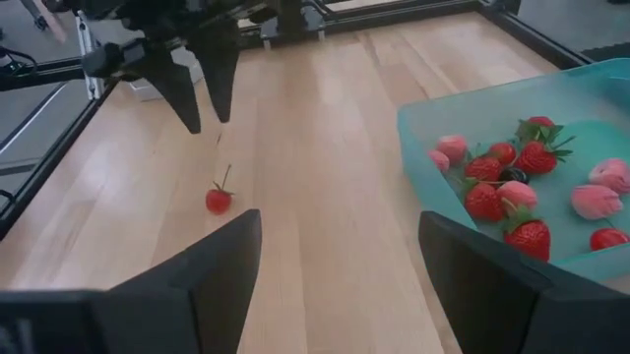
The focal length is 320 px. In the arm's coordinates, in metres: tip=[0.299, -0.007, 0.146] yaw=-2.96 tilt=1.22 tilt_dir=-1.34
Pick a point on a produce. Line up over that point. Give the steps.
Produce: at (523, 187)
Spot straight below the gripper: below the picture
Error right in the picture ~ 0.153 m
Error up in the picture ~ 0.130 m
Picture right, in the arm's axes = (cos(yaw), sin(yaw)) = (cos(-2.96), sin(-2.96)) = (-0.984, -0.181)
Picture up, in the arm's axes = (-sin(yaw), cos(yaw)) = (0.181, -0.984)
Move = error right * picture right + error up * picture up = 0.153 * (-0.984, -0.181) + 0.130 * (0.181, -0.984) = (-0.127, -0.156) m
Target = tip + move = (0.299, -0.007) + (-0.127, -0.156) = (0.172, -0.163) m
Distance to move = sqrt((-0.127)**2 + (-0.156)**2) = 0.201 m
Already lined up (within 0.02 m)? 0.201 >= 0.02, so no
